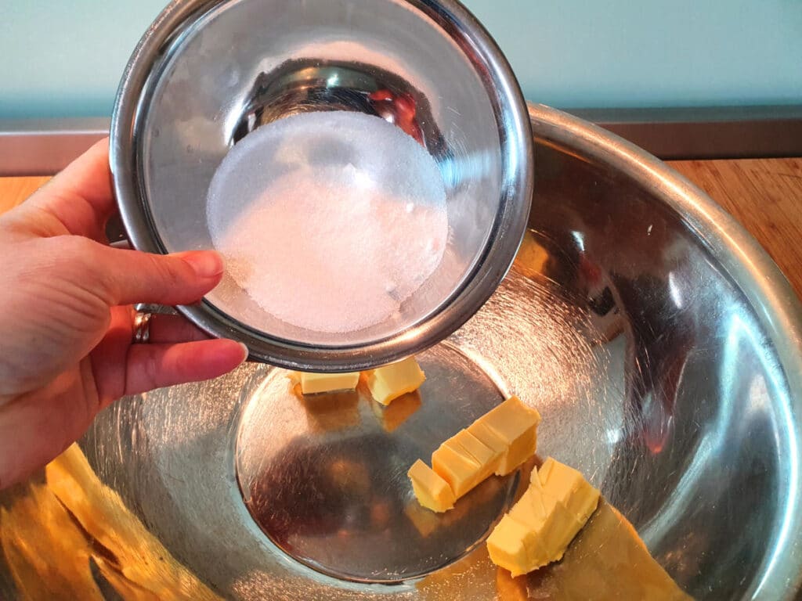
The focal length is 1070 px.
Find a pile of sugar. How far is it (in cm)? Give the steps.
Location: (330, 219)
Edges: (207, 204), (447, 233)
Span in pixels = √((447 − 207)² + (233 − 204)²) = 242 px
Actual span ≈ 10.4 cm
Depth = focal length × actual span ÷ span in pixels = 1070 × 10.4 ÷ 242 = 46.0 cm
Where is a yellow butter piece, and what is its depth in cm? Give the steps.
Location: (544, 519)
Edges: (505, 567), (580, 473)
Span in pixels = √((580 − 505)² + (567 − 473)²) = 120 px
Actual span ≈ 5.5 cm
Depth = focal length × actual span ÷ span in pixels = 1070 × 5.5 ÷ 120 = 49.0 cm
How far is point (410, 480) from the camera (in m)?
0.523
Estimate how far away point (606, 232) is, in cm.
54.4
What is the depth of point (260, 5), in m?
0.456
